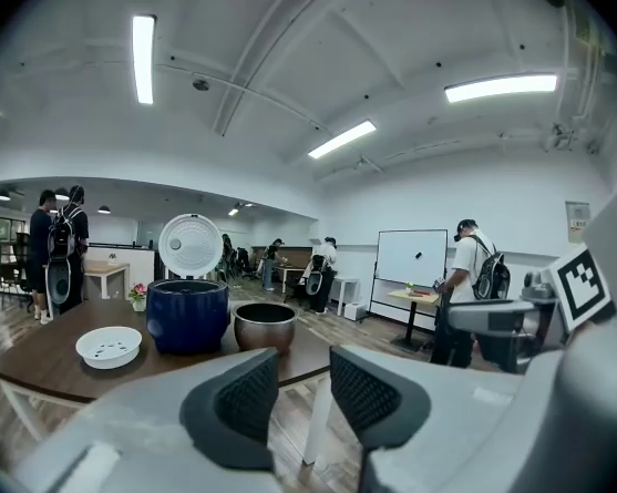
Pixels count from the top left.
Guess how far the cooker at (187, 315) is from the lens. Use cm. 38 cm
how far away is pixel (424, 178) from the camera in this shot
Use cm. 257 cm
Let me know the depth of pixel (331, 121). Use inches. 99 in
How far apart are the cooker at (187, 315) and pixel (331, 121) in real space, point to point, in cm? 322 cm
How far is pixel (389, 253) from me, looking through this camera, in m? 2.79 m
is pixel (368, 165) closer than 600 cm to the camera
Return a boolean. True
